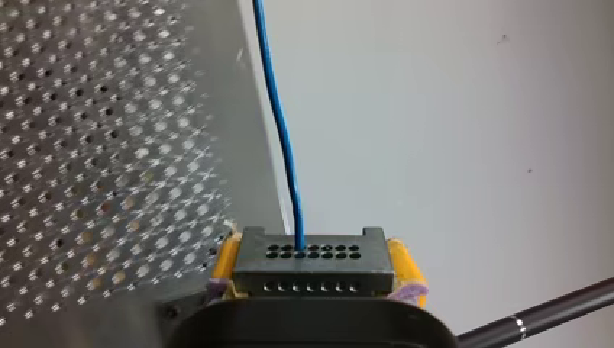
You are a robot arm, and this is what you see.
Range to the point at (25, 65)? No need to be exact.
Depth: 36 cm.

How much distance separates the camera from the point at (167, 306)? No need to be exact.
Approximately 39 cm.

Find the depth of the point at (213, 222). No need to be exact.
40 cm from the camera.

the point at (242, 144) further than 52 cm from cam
No.

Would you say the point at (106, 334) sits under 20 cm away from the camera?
No.

